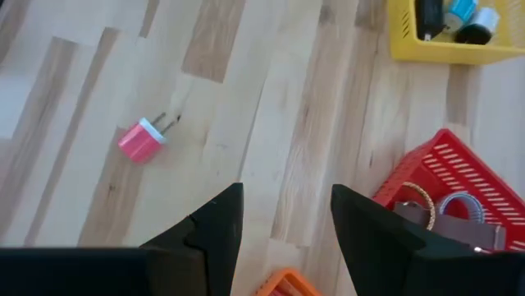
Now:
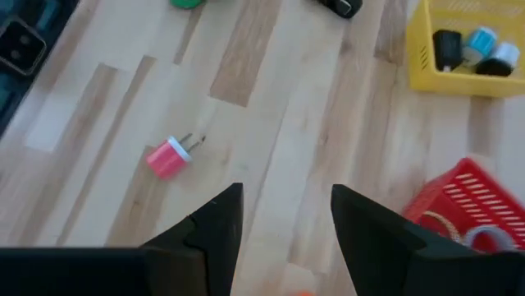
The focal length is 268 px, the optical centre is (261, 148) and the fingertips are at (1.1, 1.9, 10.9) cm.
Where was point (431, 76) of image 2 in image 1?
[411, 45]
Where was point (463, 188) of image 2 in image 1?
[439, 158]
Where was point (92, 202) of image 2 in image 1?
[63, 189]
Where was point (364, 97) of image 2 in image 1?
[345, 68]
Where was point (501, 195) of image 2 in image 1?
[474, 164]
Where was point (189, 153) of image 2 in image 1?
[163, 135]
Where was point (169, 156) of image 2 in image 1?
[142, 139]
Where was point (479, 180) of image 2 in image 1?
[455, 150]
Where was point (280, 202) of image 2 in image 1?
[261, 180]
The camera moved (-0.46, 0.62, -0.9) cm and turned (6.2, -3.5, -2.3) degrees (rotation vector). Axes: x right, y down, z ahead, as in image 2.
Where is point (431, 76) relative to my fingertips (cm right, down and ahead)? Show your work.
Match in image 1: (411, 45)
Lens distortion: small
With the camera's turn undone = (411, 45) rotated by (-6.2, 3.5, 2.3) degrees = (431, 80)
Shift in y = 80 - 76 = 4 px, too small to triangulate
Estimated depth ~ 28.0 cm
Right of the camera ~ 17.9 cm
Down from the camera ~ -7.6 cm
Offset = (right, down, depth) - fingertips = (17.9, -7.6, 28.0) - (1.1, 1.9, 10.9) = (16.8, -9.5, 17.1) cm
Between the fingers? no
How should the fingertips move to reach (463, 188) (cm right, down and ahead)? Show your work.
Match in image 1: (439, 158)
Lens distortion: small
With the camera's turn undone = (439, 158) rotated by (-6.2, 3.5, 2.3) degrees = (465, 196)
Shift in y = 196 - 188 = 8 px, too small to triangulate
Estimated depth ~ 27.2 cm
Right of the camera ~ 20.7 cm
Down from the camera ~ 4.1 cm
Offset = (right, down, depth) - fingertips = (20.7, 4.1, 27.2) - (1.1, 1.9, 10.9) = (19.6, 2.2, 16.3) cm
Between the fingers? no
